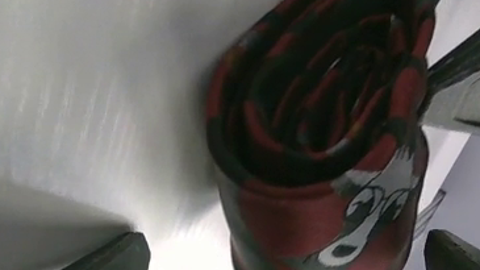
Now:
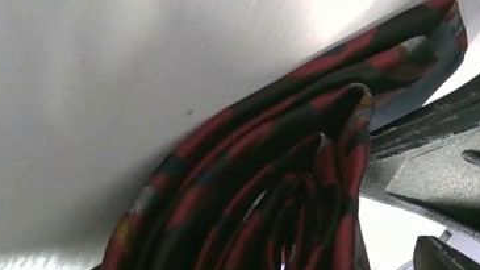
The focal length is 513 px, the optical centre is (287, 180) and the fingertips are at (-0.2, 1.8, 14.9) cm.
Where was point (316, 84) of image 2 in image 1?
out of view
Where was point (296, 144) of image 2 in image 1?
[364, 18]
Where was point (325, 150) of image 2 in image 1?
[396, 30]
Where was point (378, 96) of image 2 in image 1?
out of view
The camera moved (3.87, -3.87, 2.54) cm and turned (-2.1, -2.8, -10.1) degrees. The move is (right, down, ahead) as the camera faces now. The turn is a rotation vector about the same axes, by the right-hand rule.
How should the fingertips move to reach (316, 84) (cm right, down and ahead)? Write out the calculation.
Same point in image 1: out of view, so can't triangulate
Depth ≈ 13.4 cm
Right of the camera = (x - centre x) * depth / focal length = (316 - 287) * 13.4 / 513 = 0.8 cm
Down from the camera = (y - centre y) * depth / focal length = (84 - 180) * 13.4 / 513 = -2.5 cm
Offset = (right, down, depth) - fingertips = (0.8, -2.5, 13.4) - (-0.2, 1.8, 14.9) = (1.0, -4.3, -1.5) cm
Between the fingers? no
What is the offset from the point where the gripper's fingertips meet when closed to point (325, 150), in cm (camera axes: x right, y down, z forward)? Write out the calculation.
Same point in image 1: (396, 30)
Lens distortion: small
With the camera's turn undone = (396, 30) rotated by (2.1, 2.8, 10.1) degrees = (451, 32)
Disparity in x = 451 - 325 = 126 px
Pixels from centre = 451 - 287 = 164 px
Depth = (focal length * move right - pixels from centre * move ahead) / disparity = (513 * 3.87 - 164 * 2.54) / 126 = (1985.31 - 416.56) / 126 = 1568.75 / 126 = 12.5 cm
Right of the camera = (x - centre x) * depth / focal length = (325 - 287) * 12.5 / 513 = 0.9 cm
Down from the camera = (y - centre y) * depth / focal length = (150 - 180) * 12.5 / 513 = -0.7 cm
Offset = (right, down, depth) - fingertips = (0.9, -0.7, 12.5) - (-0.2, 1.8, 14.9) = (1.1, -2.5, -2.4) cm
Between the fingers? no
